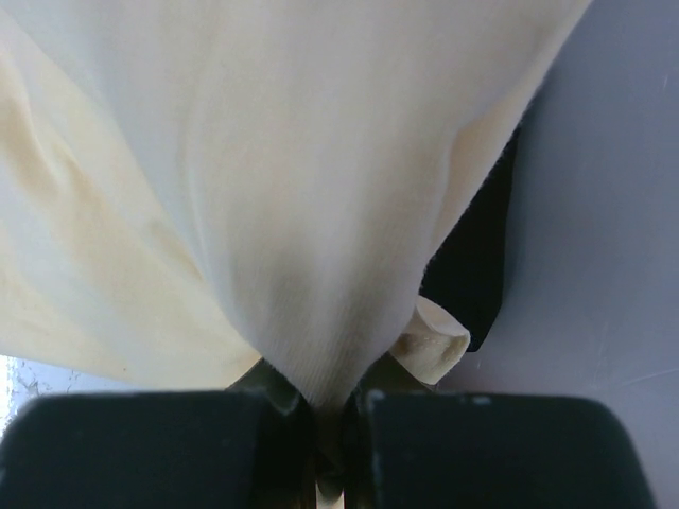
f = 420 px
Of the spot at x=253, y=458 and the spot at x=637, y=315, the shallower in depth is the spot at x=253, y=458.
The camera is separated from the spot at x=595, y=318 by 8.3 inches.
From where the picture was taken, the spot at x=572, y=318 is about 8.9 inches away.
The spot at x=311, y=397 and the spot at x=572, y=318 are 8.1 inches apart.
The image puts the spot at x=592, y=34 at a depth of 9.2 inches.
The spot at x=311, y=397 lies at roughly 2.8 inches from the camera.
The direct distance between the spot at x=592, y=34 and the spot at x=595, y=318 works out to 6.3 inches.
